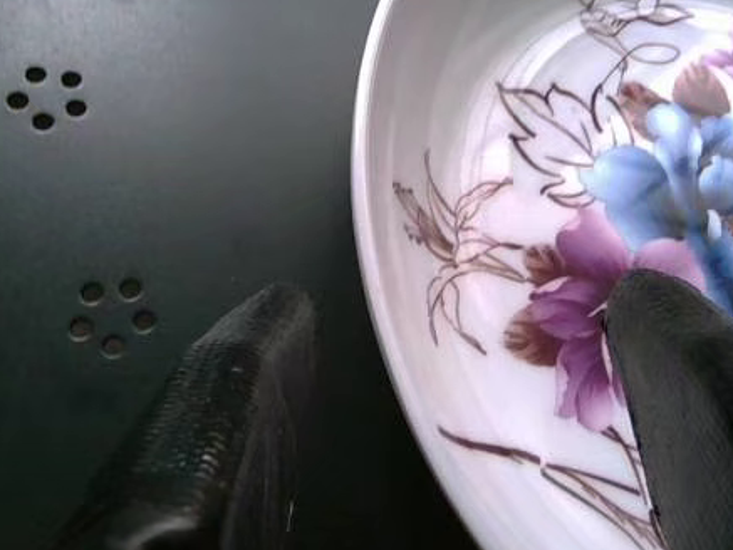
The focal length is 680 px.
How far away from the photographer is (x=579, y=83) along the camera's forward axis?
164 millimetres

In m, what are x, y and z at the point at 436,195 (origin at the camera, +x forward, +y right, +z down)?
(0.141, 0.015, -0.017)

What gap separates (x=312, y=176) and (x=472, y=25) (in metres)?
0.050

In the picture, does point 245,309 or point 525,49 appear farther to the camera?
point 525,49

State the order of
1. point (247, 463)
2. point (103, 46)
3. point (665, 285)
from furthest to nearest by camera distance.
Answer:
point (103, 46), point (665, 285), point (247, 463)

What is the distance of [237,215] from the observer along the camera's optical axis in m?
0.145

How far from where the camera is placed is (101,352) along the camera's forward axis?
0.132m

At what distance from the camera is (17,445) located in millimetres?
125

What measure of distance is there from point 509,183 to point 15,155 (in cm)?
10.5

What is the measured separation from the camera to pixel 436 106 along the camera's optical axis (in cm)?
14.3

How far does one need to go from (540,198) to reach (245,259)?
0.067 metres

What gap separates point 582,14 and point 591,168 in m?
0.044

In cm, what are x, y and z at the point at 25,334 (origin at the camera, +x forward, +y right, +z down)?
(13.1, -6.4, 1.1)

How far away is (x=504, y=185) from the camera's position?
0.150 metres

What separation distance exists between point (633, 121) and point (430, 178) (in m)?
0.061

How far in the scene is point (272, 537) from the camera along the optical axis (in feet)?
0.243

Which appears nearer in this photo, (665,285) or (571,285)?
(665,285)

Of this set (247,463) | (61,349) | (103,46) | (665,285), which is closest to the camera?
(247,463)

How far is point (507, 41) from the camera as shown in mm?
158

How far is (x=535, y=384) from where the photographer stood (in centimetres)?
13.6

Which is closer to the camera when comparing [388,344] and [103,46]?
[388,344]

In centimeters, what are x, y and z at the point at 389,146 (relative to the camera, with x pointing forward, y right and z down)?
(12.7, 0.4, -2.4)

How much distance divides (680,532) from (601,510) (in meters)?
0.051
